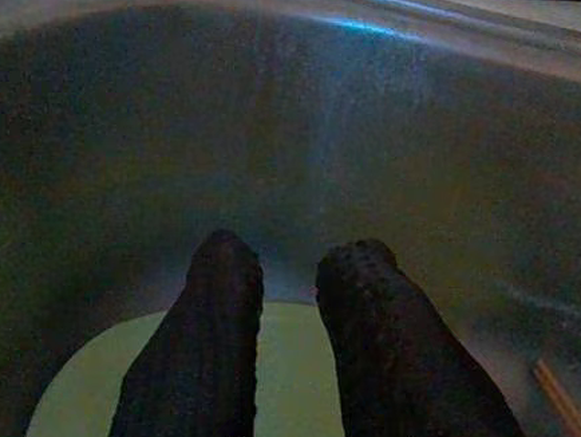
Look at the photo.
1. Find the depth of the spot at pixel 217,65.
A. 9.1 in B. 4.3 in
A. 9.1 in
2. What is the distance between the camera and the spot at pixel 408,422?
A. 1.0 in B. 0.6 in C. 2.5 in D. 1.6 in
C. 2.5 in
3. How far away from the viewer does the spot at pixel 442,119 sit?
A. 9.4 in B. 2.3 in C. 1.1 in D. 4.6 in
A. 9.4 in
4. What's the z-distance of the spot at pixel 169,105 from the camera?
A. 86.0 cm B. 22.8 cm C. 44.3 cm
B. 22.8 cm
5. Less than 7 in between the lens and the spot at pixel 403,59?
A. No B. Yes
A. No
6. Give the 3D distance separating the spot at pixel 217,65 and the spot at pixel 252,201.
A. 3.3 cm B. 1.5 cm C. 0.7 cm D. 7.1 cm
D. 7.1 cm
